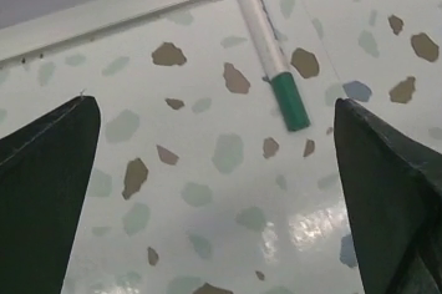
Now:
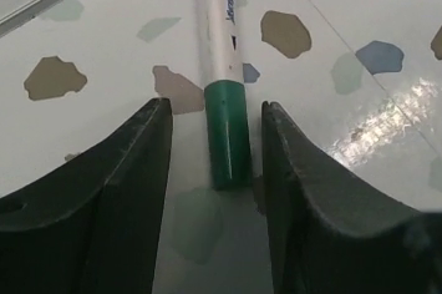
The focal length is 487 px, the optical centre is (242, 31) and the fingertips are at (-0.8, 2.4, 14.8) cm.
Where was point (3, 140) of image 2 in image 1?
[135, 81]
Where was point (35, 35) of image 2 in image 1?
[161, 28]
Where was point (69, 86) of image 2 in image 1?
[176, 61]
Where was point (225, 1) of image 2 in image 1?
[275, 36]
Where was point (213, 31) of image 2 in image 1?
[270, 48]
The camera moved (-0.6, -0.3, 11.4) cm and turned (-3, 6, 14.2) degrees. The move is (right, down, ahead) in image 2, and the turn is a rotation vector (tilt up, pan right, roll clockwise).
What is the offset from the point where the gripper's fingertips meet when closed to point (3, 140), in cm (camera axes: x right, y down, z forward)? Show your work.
Match in image 1: (135, 81)
Lens distortion: small
Without the rotation = (135, 81) rotated by (3, -6, -14.2) degrees = (94, 88)
Parallax in x = 94 - 3 = 91 px
Pixels from centre = 94 - 242 = -148 px
Depth = (focal length · move right - pixels from centre · move ahead) / parallax = (487 · (-0.6) - (-148) · 11.4) / 91 = (-292.2 - (-1687.2)) / 91 = 1395 / 91 = 15.3 cm
Right of the camera = (x - centre x) · depth / focal length = (3 - 242) · 15.3 / 487 = -7.5 cm
Down from the camera = (y - centre y) · depth / focal length = (140 - 31) · 15.3 / 487 = 3.4 cm
Offset = (right, down, depth) - fingertips = (-7.5, 3.4, 15.3) - (-0.8, 2.4, 14.8) = (-6.7, 1.0, 0.5) cm
Is that point where the fingertips would close? no
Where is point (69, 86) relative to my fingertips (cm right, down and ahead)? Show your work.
Match in image 1: (176, 61)
Lens distortion: small
Without the rotation = (176, 61) rotated by (3, -6, -14.2) degrees = (130, 58)
Parallax in x = 130 - 69 = 61 px
Pixels from centre = 130 - 242 = -112 px
Depth = (focal length · move right - pixels from centre · move ahead) / parallax = (487 · (-0.6) - (-112) · 11.4) / 61 = (-292.2 - (-1276.8)) / 61 = 984.6 / 61 = 16.1 cm
Right of the camera = (x - centre x) · depth / focal length = (69 - 242) · 16.1 / 487 = -5.7 cm
Down from the camera = (y - centre y) · depth / focal length = (86 - 31) · 16.1 / 487 = 1.8 cm
Offset = (right, down, depth) - fingertips = (-5.7, 1.8, 16.1) - (-0.8, 2.4, 14.8) = (-4.9, -0.6, 1.3) cm
Is that point where the fingertips would close? maybe
